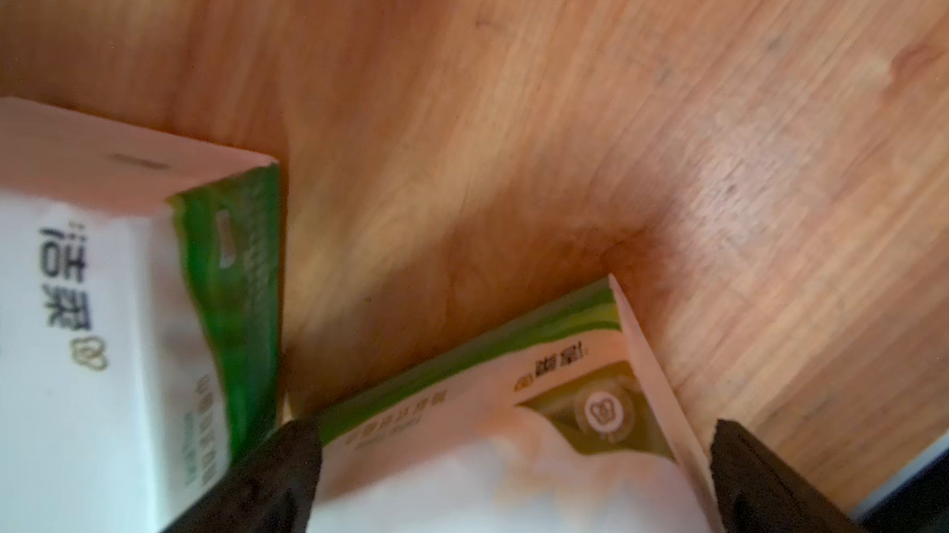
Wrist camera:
The planar move that aligns the end effector with the white pack near (124, 224) is 0.083 m left and 0.050 m up.
The approach-axis offset between the TCP and the white pack near (124, 224) is 0.010 m.
